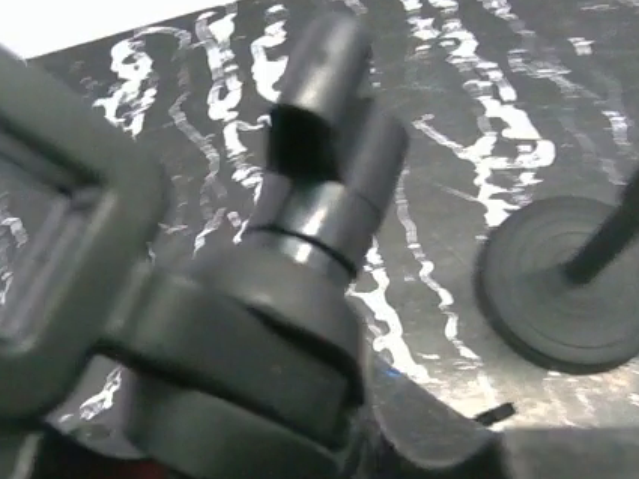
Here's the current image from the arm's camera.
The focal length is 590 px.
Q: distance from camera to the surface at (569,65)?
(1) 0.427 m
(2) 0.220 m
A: (1)
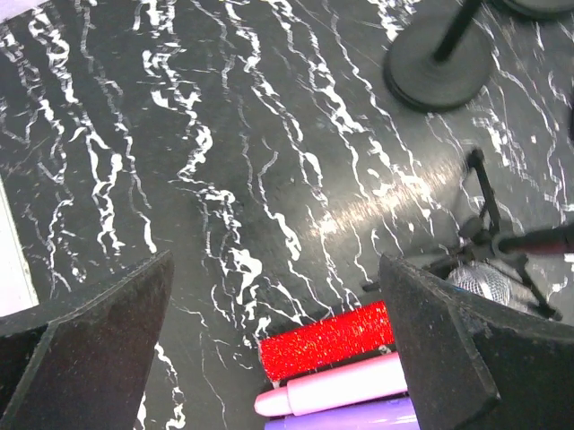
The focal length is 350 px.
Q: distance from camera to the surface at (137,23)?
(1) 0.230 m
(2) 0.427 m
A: (2)
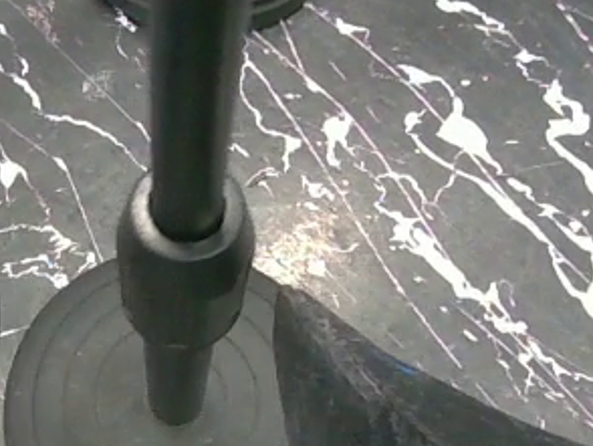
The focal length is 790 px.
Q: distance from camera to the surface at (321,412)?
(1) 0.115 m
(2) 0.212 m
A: (1)
